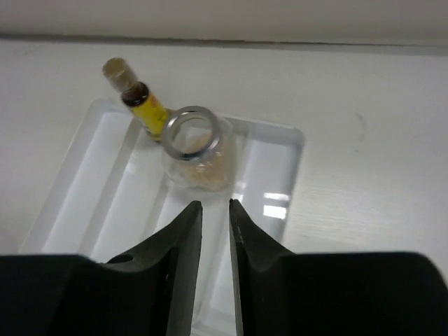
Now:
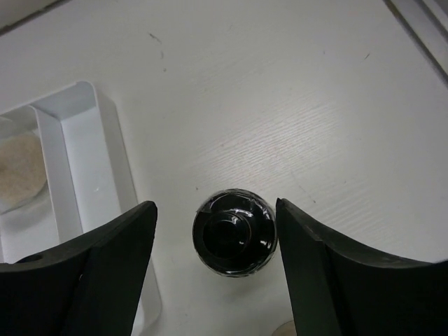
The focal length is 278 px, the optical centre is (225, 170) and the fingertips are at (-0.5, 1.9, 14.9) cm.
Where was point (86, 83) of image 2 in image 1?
[299, 132]
